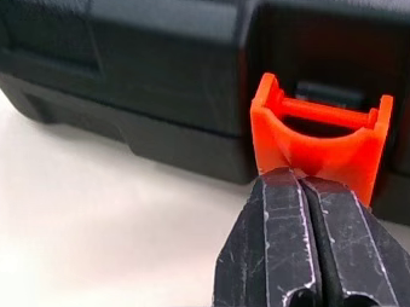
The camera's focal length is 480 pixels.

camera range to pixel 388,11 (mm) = 90
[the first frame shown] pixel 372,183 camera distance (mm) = 99
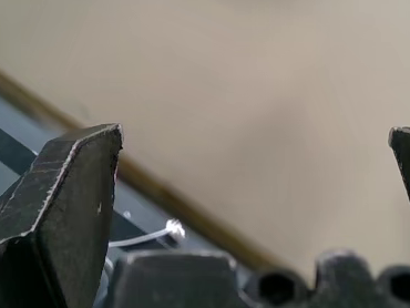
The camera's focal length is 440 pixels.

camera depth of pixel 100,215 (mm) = 86
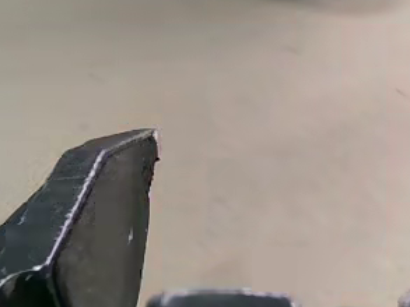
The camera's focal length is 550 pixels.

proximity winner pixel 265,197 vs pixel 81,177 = pixel 81,177
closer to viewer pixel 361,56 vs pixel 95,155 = pixel 95,155
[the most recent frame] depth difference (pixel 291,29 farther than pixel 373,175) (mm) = 32
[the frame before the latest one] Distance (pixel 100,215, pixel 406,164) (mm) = 67
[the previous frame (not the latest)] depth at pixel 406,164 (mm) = 97
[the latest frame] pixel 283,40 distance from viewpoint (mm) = 191
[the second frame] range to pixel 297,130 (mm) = 153
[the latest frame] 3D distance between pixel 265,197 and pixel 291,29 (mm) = 72
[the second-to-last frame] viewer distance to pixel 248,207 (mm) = 139
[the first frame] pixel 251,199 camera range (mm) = 84
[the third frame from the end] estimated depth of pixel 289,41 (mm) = 100
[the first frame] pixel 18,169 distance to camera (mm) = 158
